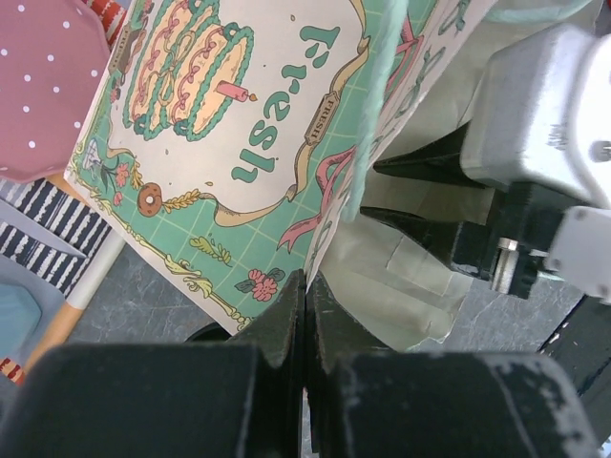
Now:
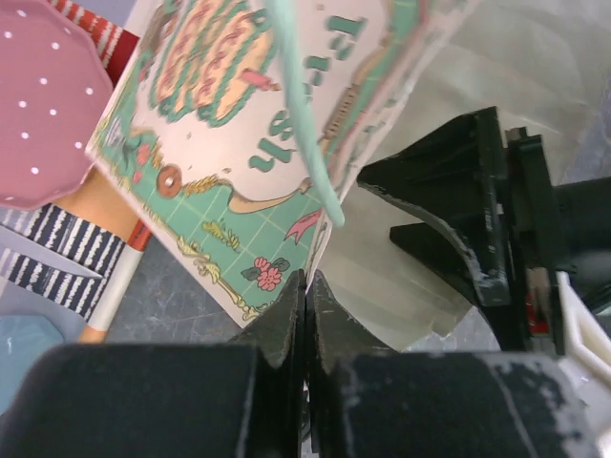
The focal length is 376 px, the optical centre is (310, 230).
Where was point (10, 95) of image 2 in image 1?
[16, 68]
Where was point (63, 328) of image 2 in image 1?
[42, 302]
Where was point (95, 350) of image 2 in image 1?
on the gripper
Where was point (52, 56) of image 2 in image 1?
[62, 34]
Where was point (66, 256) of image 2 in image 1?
[53, 231]
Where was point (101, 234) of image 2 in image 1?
[90, 214]
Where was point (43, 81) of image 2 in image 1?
[50, 58]
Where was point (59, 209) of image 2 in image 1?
[51, 185]
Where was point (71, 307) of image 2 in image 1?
[52, 282]
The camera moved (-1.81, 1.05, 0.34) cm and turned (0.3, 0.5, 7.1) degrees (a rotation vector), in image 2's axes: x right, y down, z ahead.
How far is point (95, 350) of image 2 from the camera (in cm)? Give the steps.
Match in image 1: it moves with the camera, so can't triangulate
Depth by eye ≈ 3.4 cm
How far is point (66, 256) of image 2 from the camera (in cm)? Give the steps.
Match in image 1: (53, 231)
Lens distortion: small
With the camera's turn undone = (53, 231) rotated by (-0.3, -0.5, -7.1) degrees = (50, 265)
Shift in x = 50 − 66 = -16 px
Pixels from centre = 50 − 310 = -260 px
Depth = (focal length × move right − pixels from centre × move ahead) / shift = (376 × (-1.81) − (-260) × 0.34) / (-16) = (-680.56 − (-88.4)) / (-16) = -592.16 / (-16) = 37.0 cm
